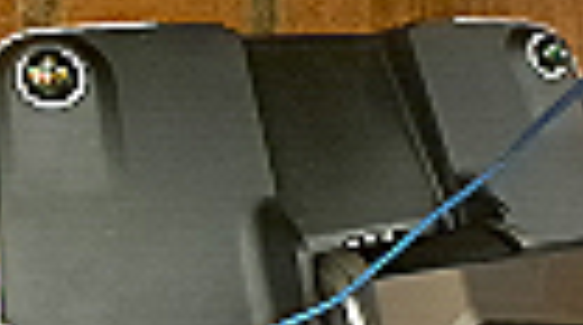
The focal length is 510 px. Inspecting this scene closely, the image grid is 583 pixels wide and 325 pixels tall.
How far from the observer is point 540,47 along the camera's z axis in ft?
1.97

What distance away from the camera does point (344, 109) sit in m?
0.54

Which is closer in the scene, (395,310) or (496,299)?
(496,299)

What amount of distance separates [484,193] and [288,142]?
0.671 ft

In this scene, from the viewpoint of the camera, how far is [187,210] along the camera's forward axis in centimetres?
42.2

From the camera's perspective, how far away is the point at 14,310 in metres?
0.36

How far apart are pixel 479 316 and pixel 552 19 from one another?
37.57 inches

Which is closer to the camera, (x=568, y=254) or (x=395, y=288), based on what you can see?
(x=568, y=254)

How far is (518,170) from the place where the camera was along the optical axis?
1.770 ft

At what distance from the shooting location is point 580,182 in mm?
562

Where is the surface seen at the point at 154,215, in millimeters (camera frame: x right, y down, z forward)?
(-112, 44, 415)

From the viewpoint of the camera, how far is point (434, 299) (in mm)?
288

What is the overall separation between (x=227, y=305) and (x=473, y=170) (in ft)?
0.95

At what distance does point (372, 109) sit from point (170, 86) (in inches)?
8.62

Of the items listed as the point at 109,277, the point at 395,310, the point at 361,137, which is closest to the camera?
the point at 395,310

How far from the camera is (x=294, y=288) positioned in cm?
39.4

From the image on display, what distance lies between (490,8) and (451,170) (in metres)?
0.60

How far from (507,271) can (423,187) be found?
28.4 centimetres

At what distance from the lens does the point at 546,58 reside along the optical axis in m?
0.60

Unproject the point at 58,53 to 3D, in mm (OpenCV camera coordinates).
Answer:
(-193, -91, 427)

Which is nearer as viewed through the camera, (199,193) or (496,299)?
(496,299)

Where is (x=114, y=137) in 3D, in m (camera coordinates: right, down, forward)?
(-0.147, -0.021, 0.426)

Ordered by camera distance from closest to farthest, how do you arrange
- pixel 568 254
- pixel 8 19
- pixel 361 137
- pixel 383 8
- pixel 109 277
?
pixel 568 254 < pixel 109 277 < pixel 361 137 < pixel 8 19 < pixel 383 8
